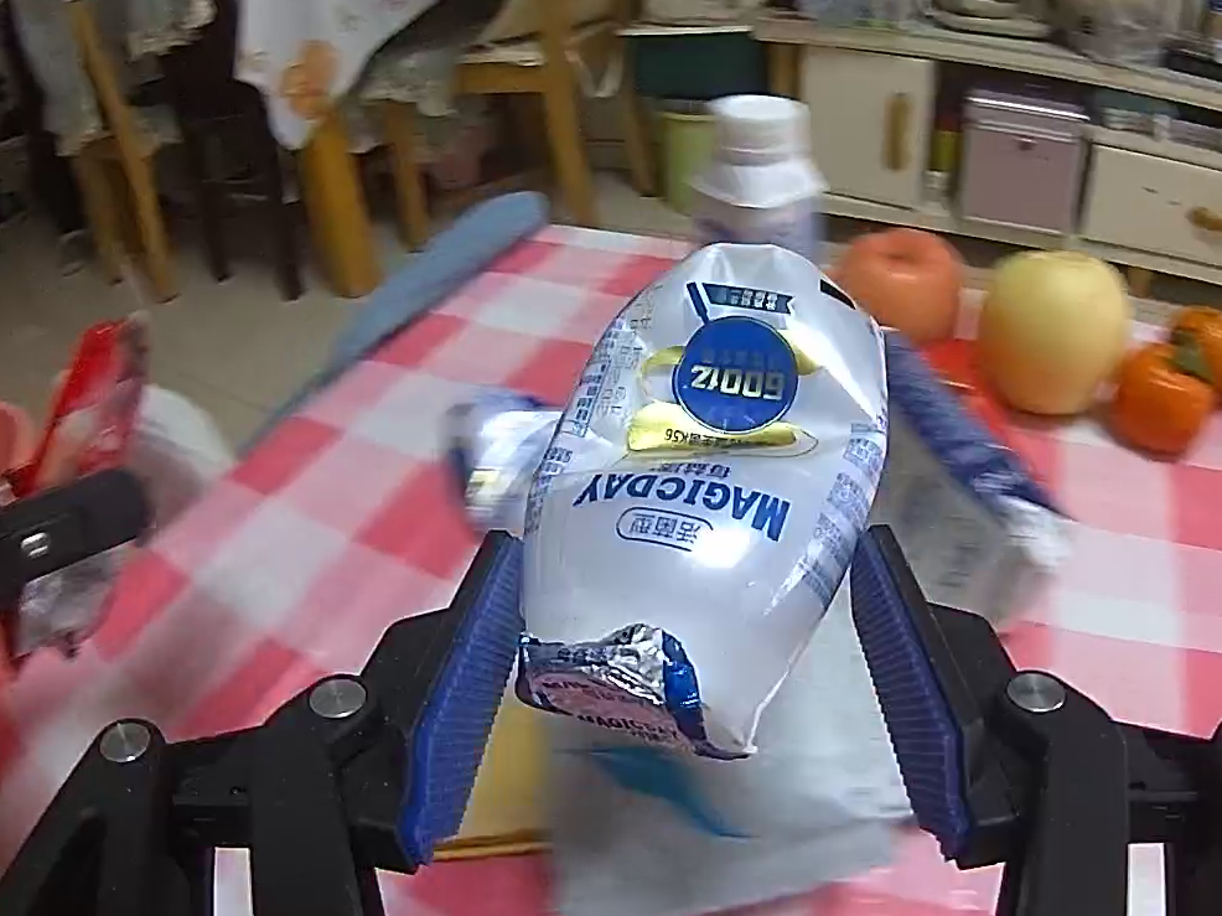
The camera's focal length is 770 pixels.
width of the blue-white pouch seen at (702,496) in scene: 2.1 inches
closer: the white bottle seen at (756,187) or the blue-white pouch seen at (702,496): The blue-white pouch
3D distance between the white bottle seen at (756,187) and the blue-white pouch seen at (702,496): 9.3 inches
